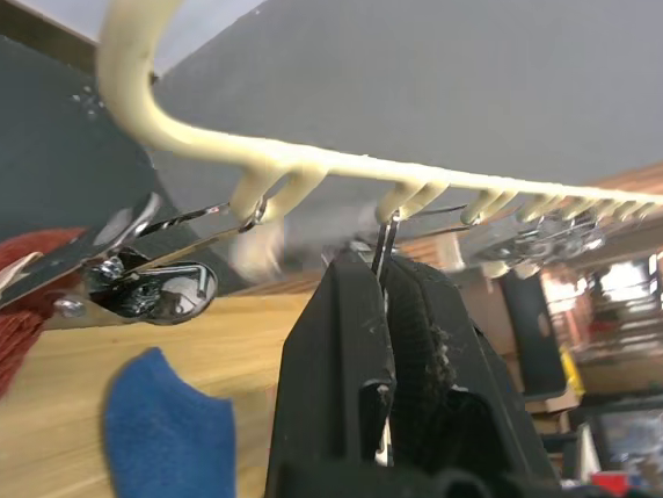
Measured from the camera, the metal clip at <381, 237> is 10 cm away.
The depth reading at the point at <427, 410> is 6 cm.
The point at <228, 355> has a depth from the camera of 37 cm.
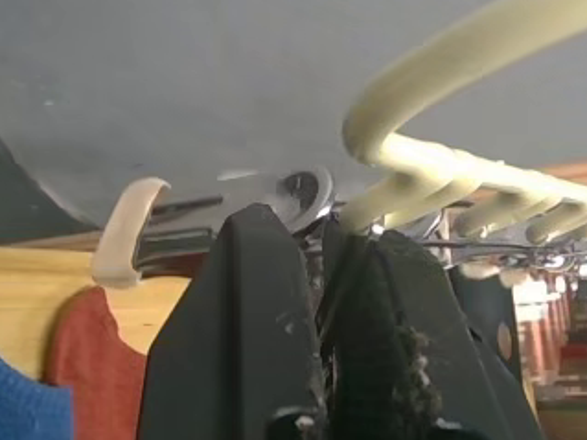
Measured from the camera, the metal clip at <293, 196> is 10 cm away.
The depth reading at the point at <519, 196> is 11 cm.
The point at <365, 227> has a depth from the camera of 9 cm.
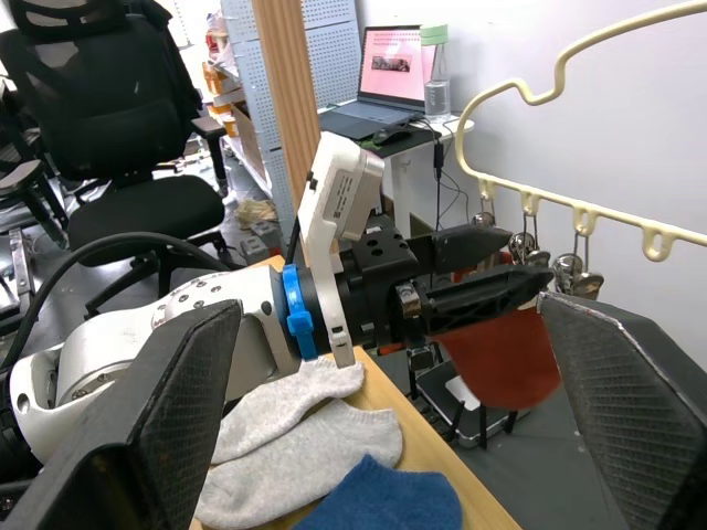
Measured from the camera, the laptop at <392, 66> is 136 cm away.
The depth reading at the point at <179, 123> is 161 cm.
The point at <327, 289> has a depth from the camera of 21 cm.
